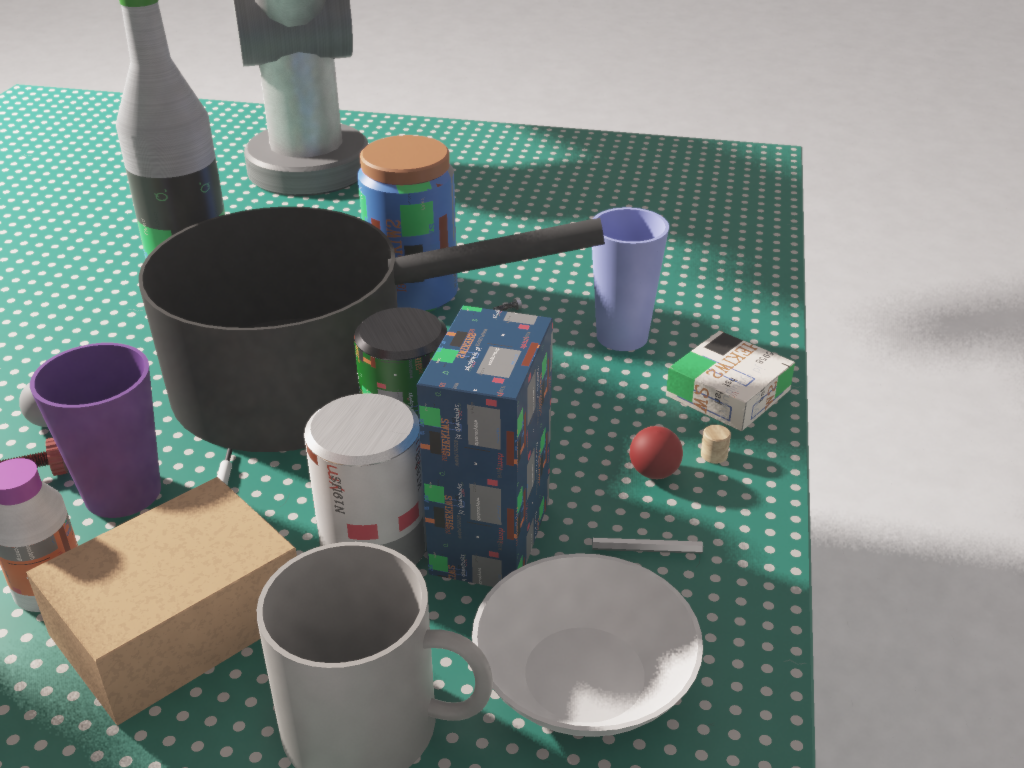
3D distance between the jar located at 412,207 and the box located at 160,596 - 42.9 centimeters.
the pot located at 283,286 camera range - 98.1 centimeters.
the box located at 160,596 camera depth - 64.5 centimeters.
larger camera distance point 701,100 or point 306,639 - Point 701,100.
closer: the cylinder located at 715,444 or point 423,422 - Point 423,422.
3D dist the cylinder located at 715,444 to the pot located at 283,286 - 41.6 centimeters.
